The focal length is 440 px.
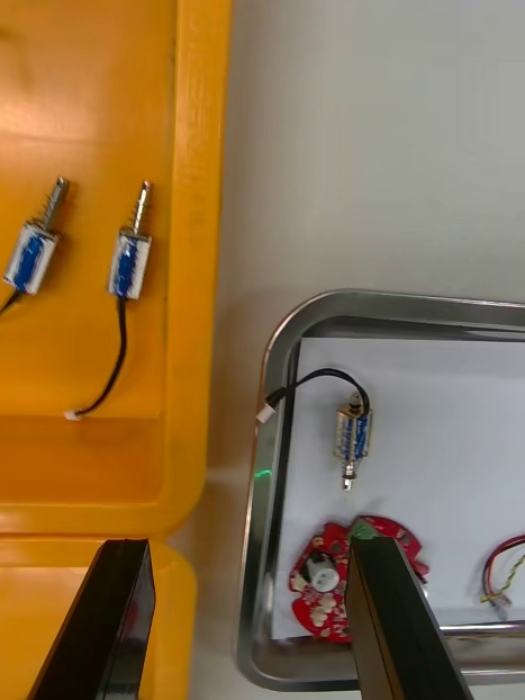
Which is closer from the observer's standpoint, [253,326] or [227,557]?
[253,326]

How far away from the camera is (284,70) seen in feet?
0.649

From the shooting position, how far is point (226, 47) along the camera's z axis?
0.437 ft

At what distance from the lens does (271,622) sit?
0.290 meters

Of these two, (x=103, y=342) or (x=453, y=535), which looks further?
(x=453, y=535)

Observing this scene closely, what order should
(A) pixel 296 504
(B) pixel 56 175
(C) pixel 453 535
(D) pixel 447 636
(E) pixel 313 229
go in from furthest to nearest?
1. (D) pixel 447 636
2. (C) pixel 453 535
3. (A) pixel 296 504
4. (E) pixel 313 229
5. (B) pixel 56 175

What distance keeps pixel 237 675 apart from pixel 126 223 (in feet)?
1.020

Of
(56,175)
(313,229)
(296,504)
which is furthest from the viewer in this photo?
(296,504)

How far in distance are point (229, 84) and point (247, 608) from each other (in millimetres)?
275

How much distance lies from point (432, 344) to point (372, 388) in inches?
1.61

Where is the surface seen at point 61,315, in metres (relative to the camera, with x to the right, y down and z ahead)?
(-0.099, -0.017, 0.215)

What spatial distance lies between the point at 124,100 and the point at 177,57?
7.0 centimetres

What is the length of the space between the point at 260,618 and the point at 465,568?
0.143 m

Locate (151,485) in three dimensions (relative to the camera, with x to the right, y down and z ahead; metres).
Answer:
(-0.048, 0.058, 0.189)

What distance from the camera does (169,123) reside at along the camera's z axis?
0.638ft

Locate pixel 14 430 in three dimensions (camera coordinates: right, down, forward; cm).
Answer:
(-12.6, 4.1, 22.1)

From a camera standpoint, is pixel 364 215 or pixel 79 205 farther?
pixel 364 215

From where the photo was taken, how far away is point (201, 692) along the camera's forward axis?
0.311m

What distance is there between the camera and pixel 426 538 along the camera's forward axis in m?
0.290

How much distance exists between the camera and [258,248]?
8.68 inches

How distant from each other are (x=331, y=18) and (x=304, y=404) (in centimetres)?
18.6

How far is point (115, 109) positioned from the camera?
190 mm

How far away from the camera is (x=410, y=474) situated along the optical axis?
0.893 feet
